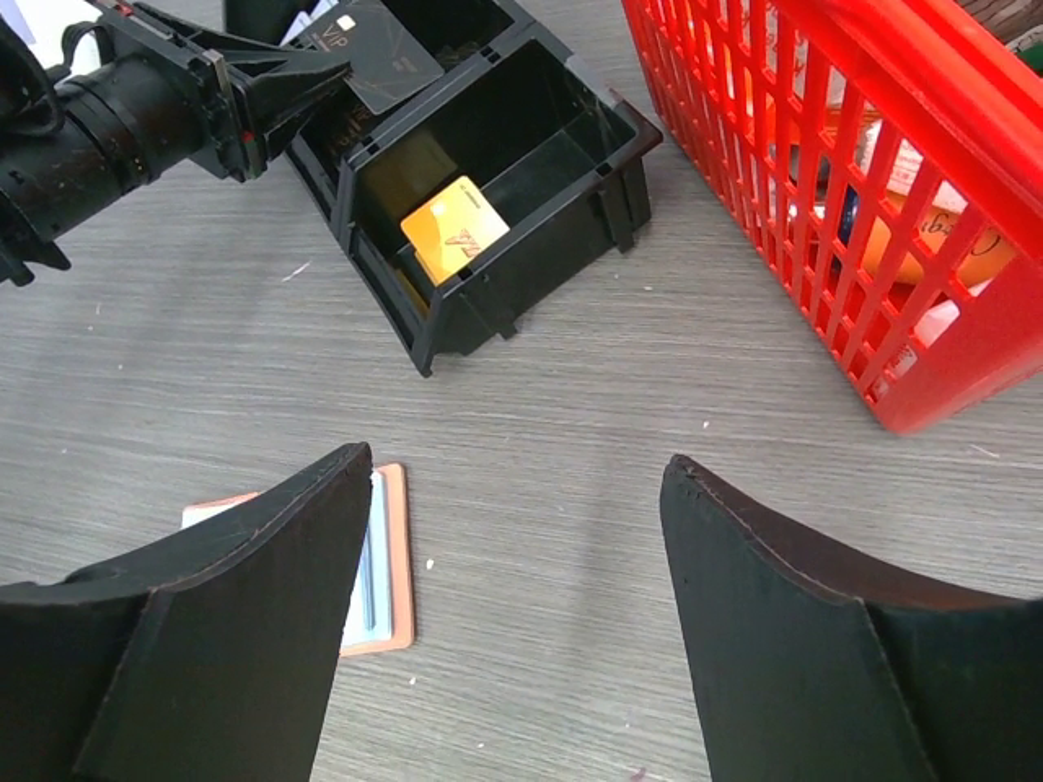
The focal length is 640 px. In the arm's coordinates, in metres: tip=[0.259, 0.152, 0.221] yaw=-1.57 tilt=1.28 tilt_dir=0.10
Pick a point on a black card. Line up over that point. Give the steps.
Black card: pixel (393, 65)
Going straight down, the gripper lands at: (638, 568)
Offset right in the picture ≈ -0.124 m
Offset up in the picture ≈ 0.301 m
Picture right, in the arm's axes = (cos(yaw), sin(yaw)) = (cos(-1.57), sin(-1.57)) = (0.001, -1.000)
Picture up, in the arm's axes = (-sin(yaw), cos(yaw)) = (1.000, 0.001)
Move = offset right · picture right + offset up · picture up = -0.124 · (0.001, -1.000) + 0.301 · (1.000, 0.001) = (0.301, 0.124) m
Goal = tip + move = (0.259, 0.152) + (0.301, 0.124) = (0.560, 0.276) m
Distance to move = √(0.301² + 0.124²) = 0.326 m
Lined up already (within 0.02 m)? 0.326 ≥ 0.02, so no
